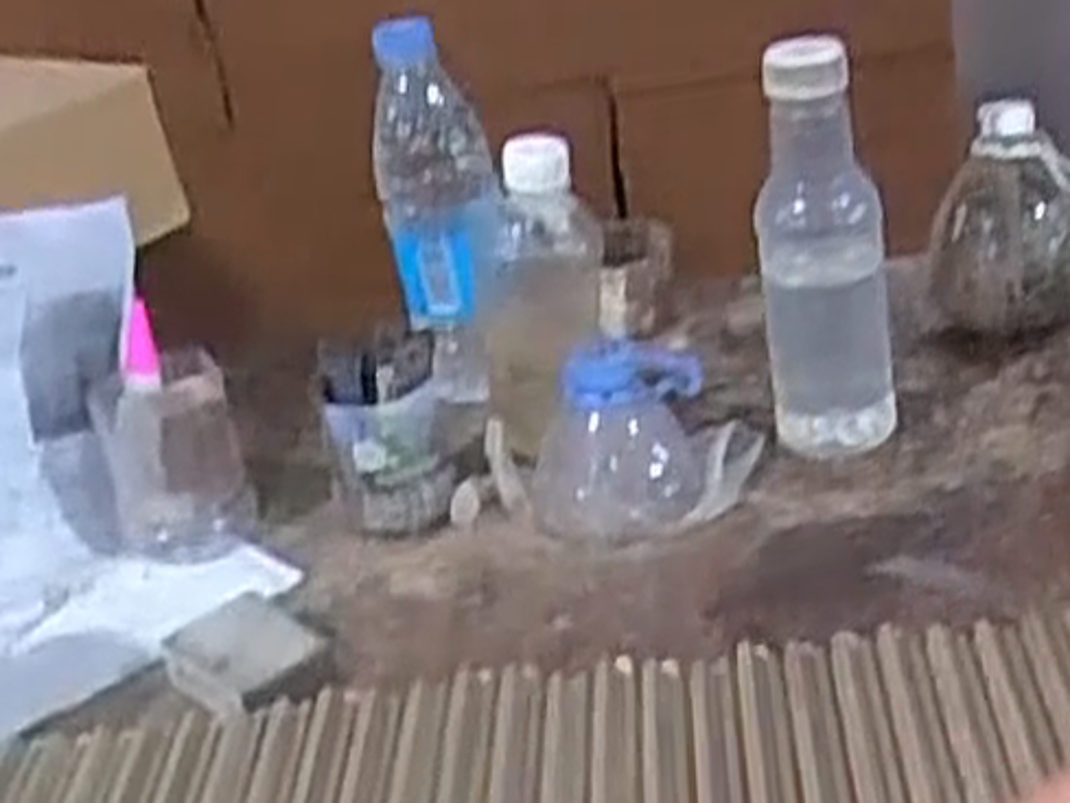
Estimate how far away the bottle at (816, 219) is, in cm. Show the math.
Opposite edges: (806, 33), (835, 457)
Real span ≈ 21.5 cm
Span in the image = √((835 - 806)² + (457 - 33)²) = 425 px
Focal length ≈ 1690 px
Depth = focal length × real span / span in the image = 1690 × 21.5 / 425 = 85.5 cm
